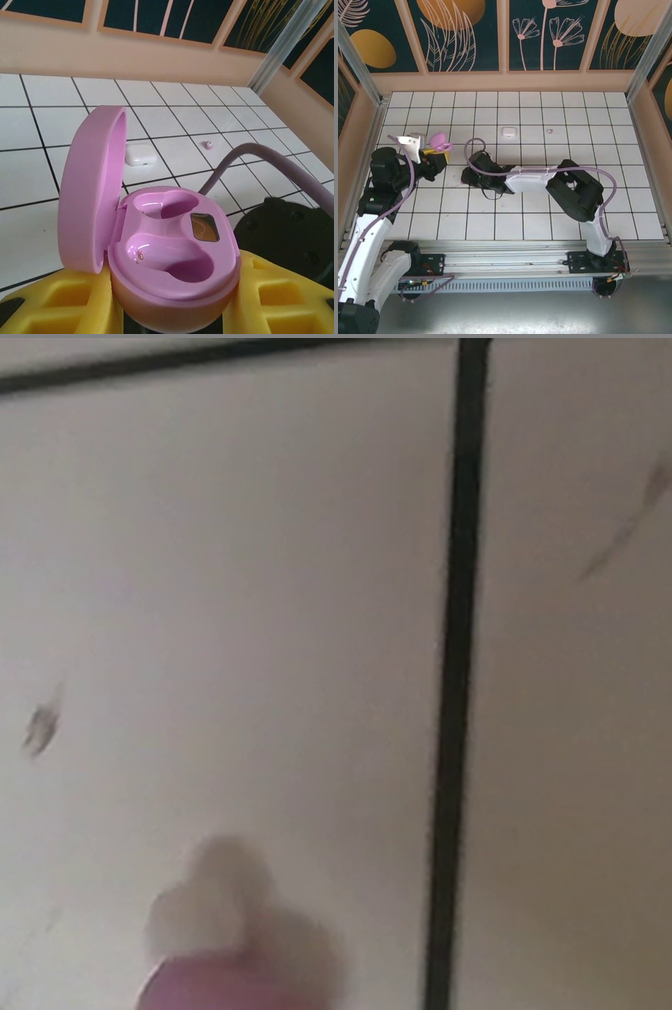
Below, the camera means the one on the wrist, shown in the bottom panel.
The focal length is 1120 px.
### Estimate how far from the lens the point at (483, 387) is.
120 millimeters

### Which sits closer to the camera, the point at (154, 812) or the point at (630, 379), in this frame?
the point at (630, 379)

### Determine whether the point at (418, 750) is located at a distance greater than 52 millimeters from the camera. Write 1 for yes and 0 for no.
1

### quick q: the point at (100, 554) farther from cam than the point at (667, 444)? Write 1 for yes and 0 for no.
1

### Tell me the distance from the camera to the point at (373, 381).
127 millimeters

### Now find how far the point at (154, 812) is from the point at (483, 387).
66 millimeters

